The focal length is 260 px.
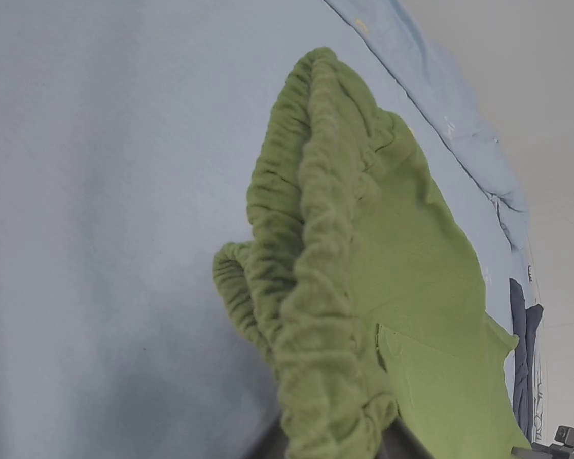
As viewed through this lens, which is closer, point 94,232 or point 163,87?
point 94,232

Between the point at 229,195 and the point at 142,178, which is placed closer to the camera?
the point at 142,178

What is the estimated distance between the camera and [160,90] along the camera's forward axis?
0.411 ft

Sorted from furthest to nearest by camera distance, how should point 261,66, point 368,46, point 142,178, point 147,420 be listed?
point 368,46 → point 261,66 → point 142,178 → point 147,420

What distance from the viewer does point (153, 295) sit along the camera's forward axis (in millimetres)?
95

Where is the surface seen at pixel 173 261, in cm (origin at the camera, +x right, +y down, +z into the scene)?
(-4.7, 1.2, 10.5)

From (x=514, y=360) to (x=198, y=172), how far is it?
684mm

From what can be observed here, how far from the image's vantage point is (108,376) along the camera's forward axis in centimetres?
7.5

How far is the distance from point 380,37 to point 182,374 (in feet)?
1.59

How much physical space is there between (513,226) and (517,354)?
421 mm

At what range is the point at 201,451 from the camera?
81mm

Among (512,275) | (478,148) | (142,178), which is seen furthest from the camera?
(512,275)

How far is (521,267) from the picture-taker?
725 millimetres

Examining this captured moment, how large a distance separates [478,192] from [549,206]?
33.44 inches

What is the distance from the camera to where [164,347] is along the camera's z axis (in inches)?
3.56

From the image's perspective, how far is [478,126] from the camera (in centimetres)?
47.8

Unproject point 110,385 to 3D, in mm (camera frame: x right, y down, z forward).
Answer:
(-64, 51, 74)

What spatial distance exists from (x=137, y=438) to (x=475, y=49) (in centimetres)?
166.2

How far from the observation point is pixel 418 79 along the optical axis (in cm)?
39.3

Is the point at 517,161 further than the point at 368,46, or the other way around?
the point at 517,161

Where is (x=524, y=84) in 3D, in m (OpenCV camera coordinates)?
(1.190, -0.828, 0.949)

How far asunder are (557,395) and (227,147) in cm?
116.7

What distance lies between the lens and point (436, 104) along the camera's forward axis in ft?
1.36
